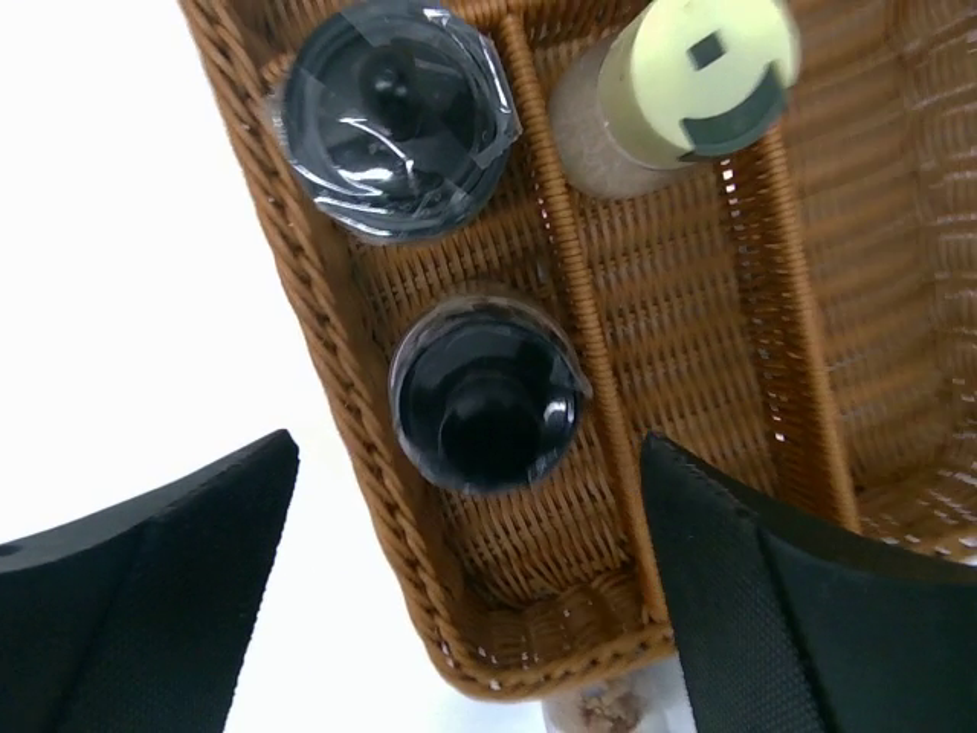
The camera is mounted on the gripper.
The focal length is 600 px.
Right now, the wicker tray at [771, 312] is 176 mm from the gripper tips.
Right now, the jar at [669, 95] is 109 mm from the gripper tips.
